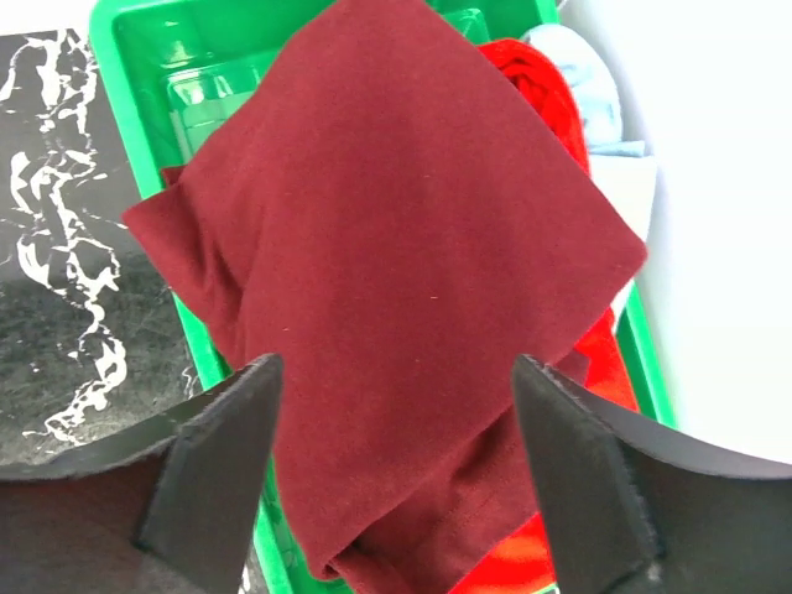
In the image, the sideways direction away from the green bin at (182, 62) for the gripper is right.
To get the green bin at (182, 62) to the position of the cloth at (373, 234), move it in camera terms 12.0 centimetres to the right, 11.7 centimetres down and 10.0 centimetres back.
